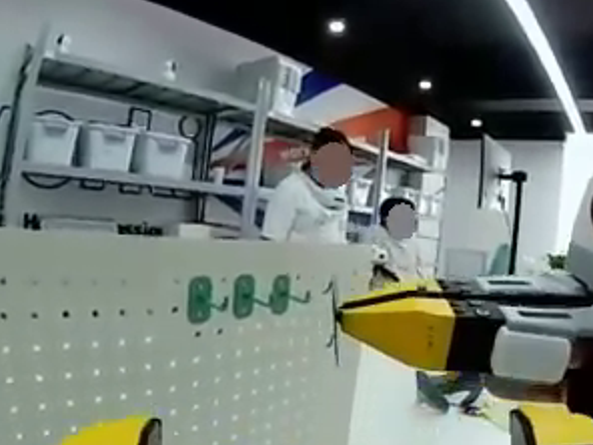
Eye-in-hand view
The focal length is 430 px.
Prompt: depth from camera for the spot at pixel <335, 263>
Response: 514 millimetres

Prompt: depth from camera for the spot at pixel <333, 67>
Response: 4163 millimetres

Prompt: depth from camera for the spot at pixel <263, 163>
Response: 3526 millimetres

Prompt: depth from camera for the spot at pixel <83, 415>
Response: 298 millimetres

